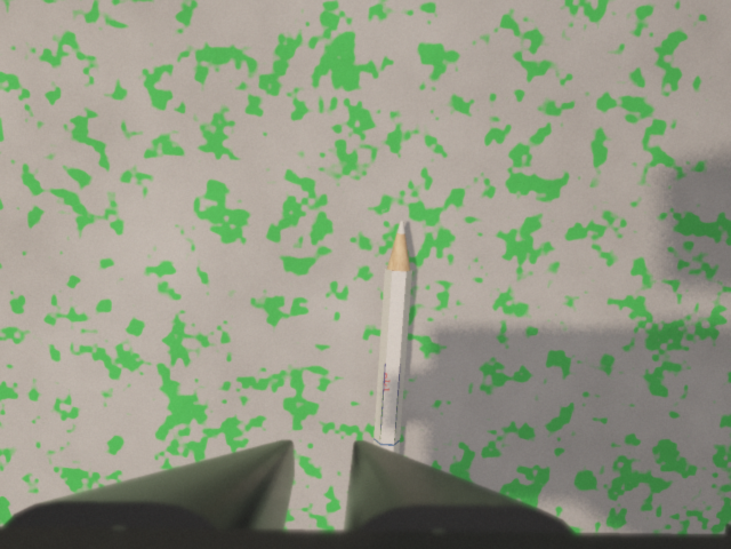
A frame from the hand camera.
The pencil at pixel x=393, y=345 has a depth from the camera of 0.203 metres.
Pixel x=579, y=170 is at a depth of 0.202 metres.
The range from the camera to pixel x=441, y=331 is 0.212 metres.
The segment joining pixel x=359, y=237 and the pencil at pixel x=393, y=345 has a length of 0.045 metres.
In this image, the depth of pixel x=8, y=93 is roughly 0.201 metres.
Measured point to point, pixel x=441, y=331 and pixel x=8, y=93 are 0.193 metres apart.
